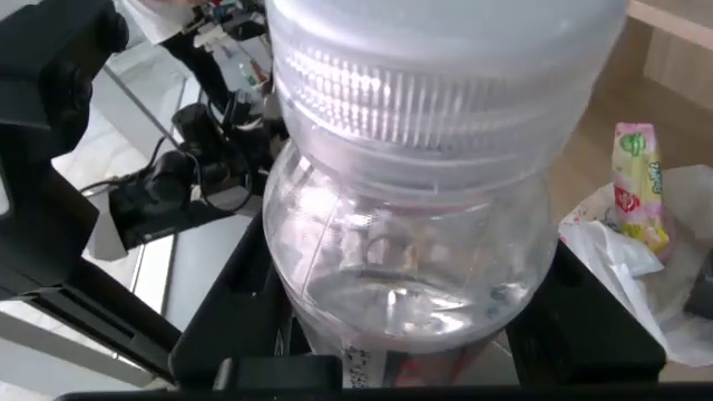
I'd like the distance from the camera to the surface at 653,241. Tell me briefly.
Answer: Around 0.477 m.
